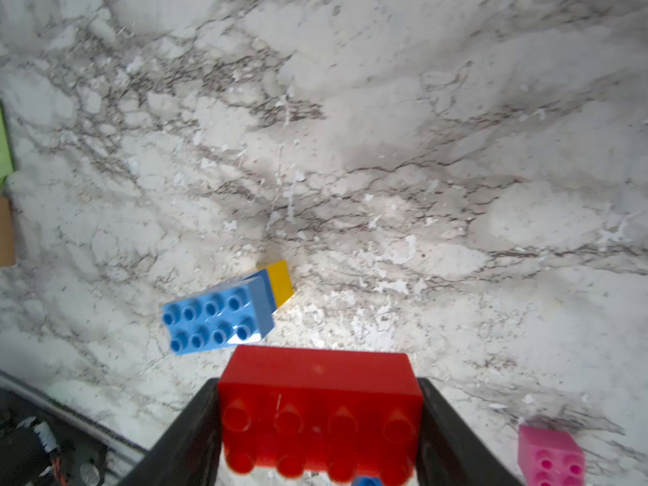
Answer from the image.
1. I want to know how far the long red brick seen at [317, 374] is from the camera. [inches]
3.6 inches.
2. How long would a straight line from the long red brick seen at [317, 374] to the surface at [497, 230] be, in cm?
17.9 centimetres.
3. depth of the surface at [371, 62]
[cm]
21.2 centimetres.
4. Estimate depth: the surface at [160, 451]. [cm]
6.4 centimetres.
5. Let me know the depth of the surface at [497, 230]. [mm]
206 millimetres.
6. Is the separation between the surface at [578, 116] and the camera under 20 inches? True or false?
True.
